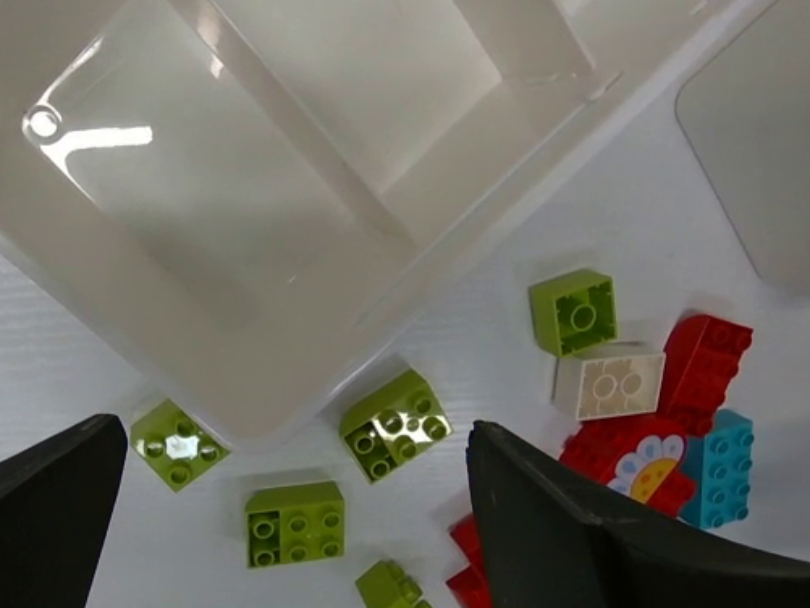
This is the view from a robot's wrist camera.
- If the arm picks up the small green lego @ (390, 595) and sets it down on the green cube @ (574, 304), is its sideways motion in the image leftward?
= no
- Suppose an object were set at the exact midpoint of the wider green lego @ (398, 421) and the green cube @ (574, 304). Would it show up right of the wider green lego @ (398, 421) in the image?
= yes
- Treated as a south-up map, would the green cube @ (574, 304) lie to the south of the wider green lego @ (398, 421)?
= yes
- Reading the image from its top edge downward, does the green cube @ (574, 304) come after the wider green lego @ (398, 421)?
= no
